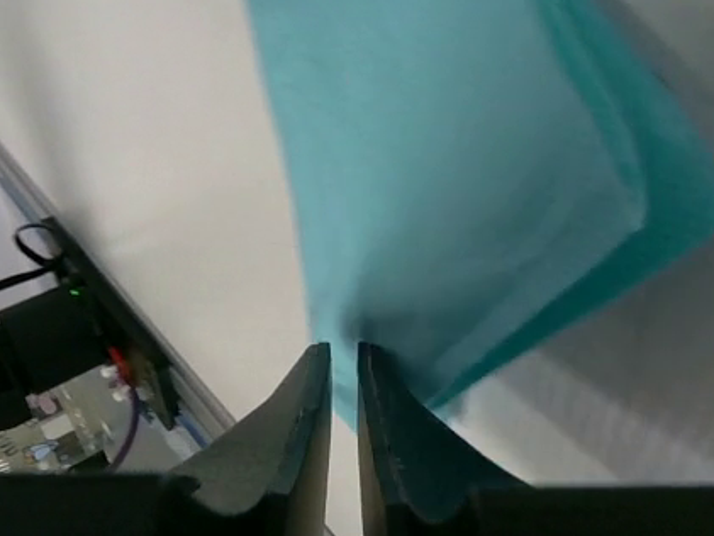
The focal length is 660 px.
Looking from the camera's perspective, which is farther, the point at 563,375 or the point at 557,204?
the point at 563,375

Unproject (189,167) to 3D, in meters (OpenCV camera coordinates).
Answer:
(-0.062, -0.037, 0.241)

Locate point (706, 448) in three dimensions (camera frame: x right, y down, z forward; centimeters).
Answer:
(6.2, 3.2, 11.6)

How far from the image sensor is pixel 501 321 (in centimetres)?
12.7

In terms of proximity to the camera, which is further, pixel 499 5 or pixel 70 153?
pixel 70 153

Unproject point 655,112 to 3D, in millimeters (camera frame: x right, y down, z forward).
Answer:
(42, -22, 92)

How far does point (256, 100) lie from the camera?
0.605 feet

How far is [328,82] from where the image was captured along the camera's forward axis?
14.1 cm

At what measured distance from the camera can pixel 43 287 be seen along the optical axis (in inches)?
19.93

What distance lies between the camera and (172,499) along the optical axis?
39 mm

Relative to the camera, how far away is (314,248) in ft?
0.574

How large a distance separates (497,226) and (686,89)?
3.9 centimetres

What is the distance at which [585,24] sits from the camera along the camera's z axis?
9.4 cm

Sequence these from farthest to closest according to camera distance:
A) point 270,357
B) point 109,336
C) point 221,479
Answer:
1. point 109,336
2. point 270,357
3. point 221,479

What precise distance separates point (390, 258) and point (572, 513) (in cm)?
11.5

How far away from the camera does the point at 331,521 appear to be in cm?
27.3

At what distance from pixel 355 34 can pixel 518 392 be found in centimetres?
8.5

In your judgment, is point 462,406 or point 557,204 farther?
point 462,406

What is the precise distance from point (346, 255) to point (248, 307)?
10.0 centimetres

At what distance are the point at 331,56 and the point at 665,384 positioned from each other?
0.091m

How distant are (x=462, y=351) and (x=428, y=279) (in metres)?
0.017

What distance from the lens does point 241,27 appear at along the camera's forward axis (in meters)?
0.175

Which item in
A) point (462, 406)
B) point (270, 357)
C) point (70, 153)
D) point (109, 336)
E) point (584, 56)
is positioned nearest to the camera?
point (584, 56)
